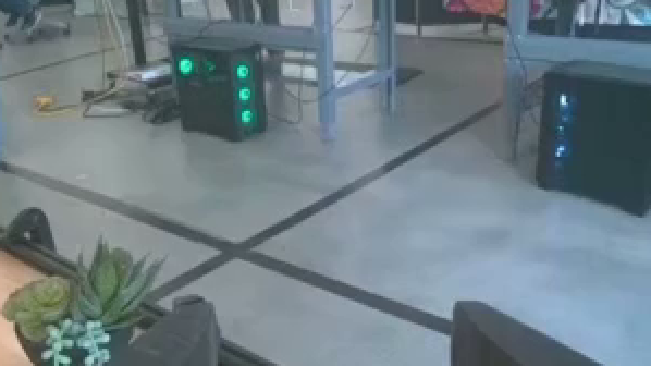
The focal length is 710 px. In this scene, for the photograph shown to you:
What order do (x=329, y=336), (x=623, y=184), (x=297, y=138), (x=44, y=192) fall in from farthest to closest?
(x=297, y=138) > (x=44, y=192) > (x=623, y=184) > (x=329, y=336)

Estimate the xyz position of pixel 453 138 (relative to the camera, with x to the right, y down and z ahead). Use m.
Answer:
(0.629, -0.216, 3.631)

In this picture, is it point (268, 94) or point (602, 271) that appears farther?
point (268, 94)

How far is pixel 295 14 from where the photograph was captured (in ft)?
12.493

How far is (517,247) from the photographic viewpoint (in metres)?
2.553

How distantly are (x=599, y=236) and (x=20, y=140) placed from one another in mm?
3043

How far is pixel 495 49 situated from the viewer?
5.239 meters

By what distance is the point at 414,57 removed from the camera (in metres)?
5.183

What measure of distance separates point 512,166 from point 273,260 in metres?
1.284

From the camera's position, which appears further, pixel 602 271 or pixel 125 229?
pixel 125 229

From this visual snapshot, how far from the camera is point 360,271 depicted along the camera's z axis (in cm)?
244.2

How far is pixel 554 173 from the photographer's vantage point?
298.1 cm

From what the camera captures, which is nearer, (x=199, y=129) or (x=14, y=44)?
(x=199, y=129)

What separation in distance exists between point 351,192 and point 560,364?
2.981 metres

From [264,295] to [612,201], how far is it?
4.665 ft

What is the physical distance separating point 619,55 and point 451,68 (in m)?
2.030

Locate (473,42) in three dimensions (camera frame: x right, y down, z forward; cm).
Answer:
(108.6, -103.6, 548.8)

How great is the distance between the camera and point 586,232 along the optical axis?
103.45 inches

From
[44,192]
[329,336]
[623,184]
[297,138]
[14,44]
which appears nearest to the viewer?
[329,336]

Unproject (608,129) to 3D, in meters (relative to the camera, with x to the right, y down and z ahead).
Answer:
(1.044, -0.192, 2.751)

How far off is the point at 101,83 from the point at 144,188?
6.136 ft

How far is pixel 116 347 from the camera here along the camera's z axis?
56.5 cm

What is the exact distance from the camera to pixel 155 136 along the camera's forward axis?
3.914 metres
